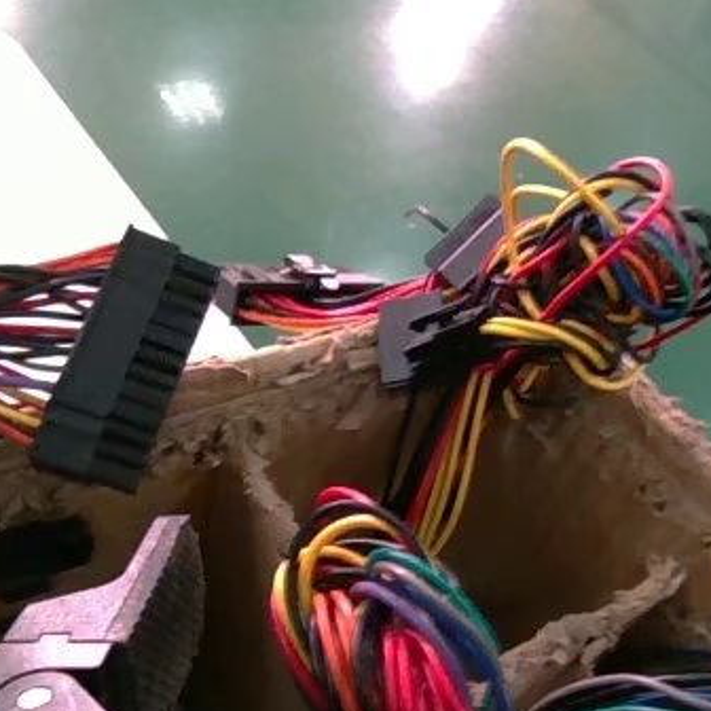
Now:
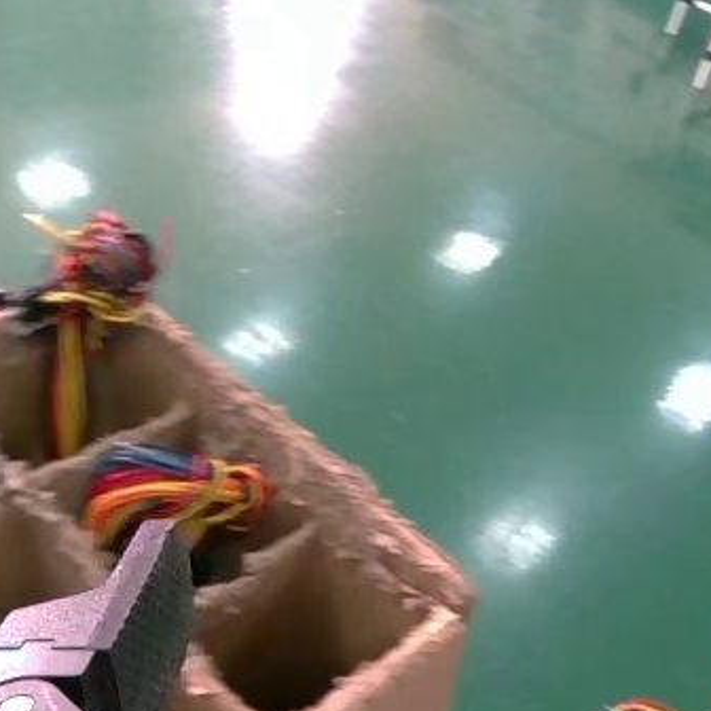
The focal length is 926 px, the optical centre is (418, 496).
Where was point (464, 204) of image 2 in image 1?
hidden
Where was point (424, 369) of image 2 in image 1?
hidden
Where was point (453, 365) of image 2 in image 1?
hidden
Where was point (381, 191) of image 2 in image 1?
hidden
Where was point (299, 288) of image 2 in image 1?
hidden
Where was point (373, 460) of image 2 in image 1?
hidden
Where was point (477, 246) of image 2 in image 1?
hidden
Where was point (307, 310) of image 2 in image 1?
hidden
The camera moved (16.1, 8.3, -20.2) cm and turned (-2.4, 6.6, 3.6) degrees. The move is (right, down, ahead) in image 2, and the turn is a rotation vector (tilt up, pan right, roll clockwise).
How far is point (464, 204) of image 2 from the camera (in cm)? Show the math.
In image 1: hidden, so can't triangulate
Depth by eye ~ 239.6 cm
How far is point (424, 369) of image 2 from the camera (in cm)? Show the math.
In image 1: hidden, so can't triangulate
Depth by eye ~ 193.5 cm
